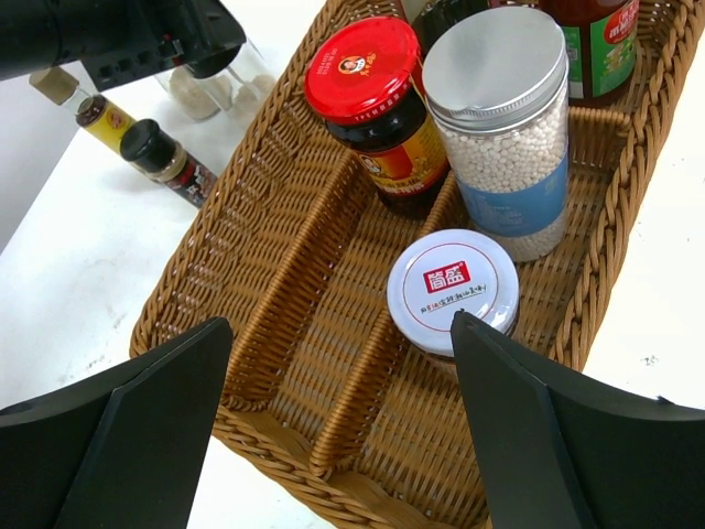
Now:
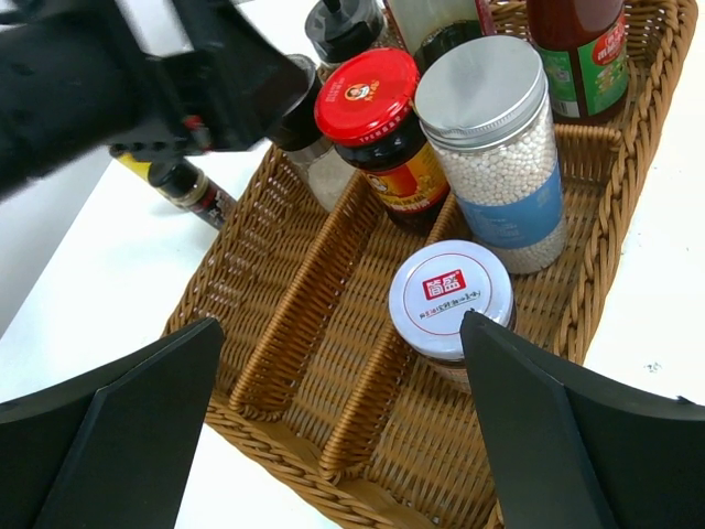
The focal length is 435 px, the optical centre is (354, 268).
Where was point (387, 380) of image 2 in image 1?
[379, 371]
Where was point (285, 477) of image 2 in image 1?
[274, 473]
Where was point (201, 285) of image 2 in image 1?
[180, 268]
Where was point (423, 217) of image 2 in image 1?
[417, 200]
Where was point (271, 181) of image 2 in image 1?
[255, 157]
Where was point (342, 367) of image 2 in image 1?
[330, 355]
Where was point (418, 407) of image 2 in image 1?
[410, 397]
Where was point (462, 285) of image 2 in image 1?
[466, 278]
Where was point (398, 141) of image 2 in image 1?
[395, 121]
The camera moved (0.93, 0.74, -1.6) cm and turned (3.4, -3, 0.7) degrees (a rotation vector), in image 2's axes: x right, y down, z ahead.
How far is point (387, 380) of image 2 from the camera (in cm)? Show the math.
Same point in image 1: (379, 371)
Lens distortion: small
With the camera's turn undone = (379, 371) rotated by (-3.4, 3, -0.7) degrees = (404, 399)
Disparity in y = 399 - 380 = 19 px
Pixels from centre = 399 - 268 = 131 px
Depth = (focal length × move down - pixels from centre × move ahead) / disparity = (435 × 0.74 - 131 × (-1.6)) / 19 = (321.9 - (-209.6)) / 19 = 531.5 / 19 = 28.0 cm
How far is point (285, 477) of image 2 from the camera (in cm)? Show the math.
Same point in image 1: (274, 473)
Lens distortion: small
With the camera's turn undone = (274, 473) rotated by (-3.4, 3, -0.7) degrees = (298, 504)
Disparity in y = 504 - 477 = 27 px
Pixels from centre = 504 - 268 = 236 px
Depth = (focal length × move down - pixels from centre × move ahead) / disparity = (435 × 0.74 - 236 × (-1.6)) / 27 = (321.9 - (-377.6)) / 27 = 699.5 / 27 = 25.9 cm
